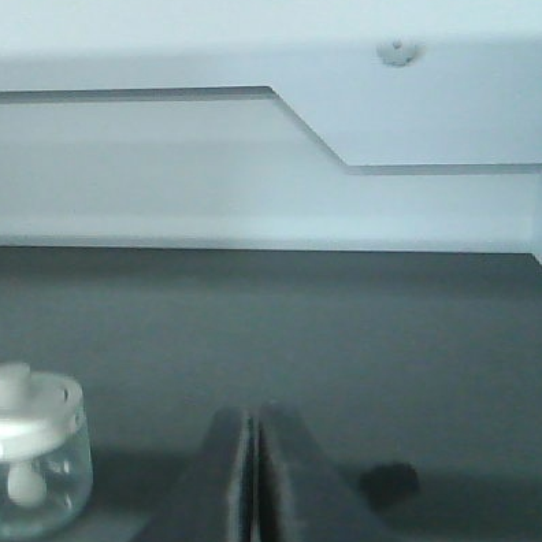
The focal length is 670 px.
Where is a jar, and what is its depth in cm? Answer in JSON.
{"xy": [18, 437], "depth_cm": 38.6}
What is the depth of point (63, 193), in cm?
105.3
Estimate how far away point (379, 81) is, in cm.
89.6
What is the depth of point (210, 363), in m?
0.653
